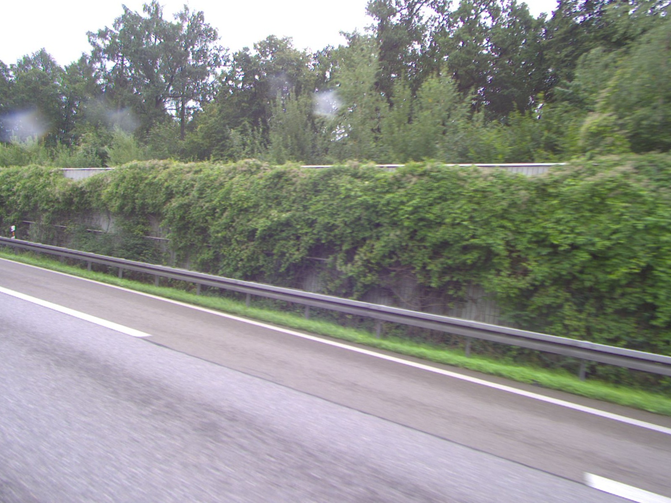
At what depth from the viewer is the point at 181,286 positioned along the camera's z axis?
50.0 ft

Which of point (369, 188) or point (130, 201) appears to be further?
point (130, 201)

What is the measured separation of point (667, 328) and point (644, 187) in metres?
2.68

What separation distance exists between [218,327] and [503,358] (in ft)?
21.3

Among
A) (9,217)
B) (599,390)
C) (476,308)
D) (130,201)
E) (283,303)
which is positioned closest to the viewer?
(599,390)

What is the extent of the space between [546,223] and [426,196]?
2677mm

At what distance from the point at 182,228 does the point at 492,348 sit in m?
11.1

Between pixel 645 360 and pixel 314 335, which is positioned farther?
pixel 314 335

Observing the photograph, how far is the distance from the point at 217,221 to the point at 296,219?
3.47 meters

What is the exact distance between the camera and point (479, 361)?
26.1 feet

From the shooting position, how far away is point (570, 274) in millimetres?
8869

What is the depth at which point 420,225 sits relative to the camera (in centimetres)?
1037

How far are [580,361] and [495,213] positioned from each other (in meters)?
3.51

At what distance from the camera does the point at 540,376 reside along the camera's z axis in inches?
286

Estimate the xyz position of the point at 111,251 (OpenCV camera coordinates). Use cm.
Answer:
(-969, -1, 1746)

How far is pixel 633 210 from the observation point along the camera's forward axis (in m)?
8.35

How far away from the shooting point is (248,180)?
1358 centimetres

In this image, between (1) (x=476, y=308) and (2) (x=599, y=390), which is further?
(1) (x=476, y=308)

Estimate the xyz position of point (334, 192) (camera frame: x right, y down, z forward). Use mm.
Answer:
(-49, -1609, 11809)

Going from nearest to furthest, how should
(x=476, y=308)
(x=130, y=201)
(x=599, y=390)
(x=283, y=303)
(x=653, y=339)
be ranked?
(x=599, y=390) → (x=653, y=339) → (x=476, y=308) → (x=283, y=303) → (x=130, y=201)

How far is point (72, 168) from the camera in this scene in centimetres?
2142

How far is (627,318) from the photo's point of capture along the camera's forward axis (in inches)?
343

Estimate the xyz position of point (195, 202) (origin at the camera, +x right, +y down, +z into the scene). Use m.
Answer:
(-4.84, -1.63, 14.07)
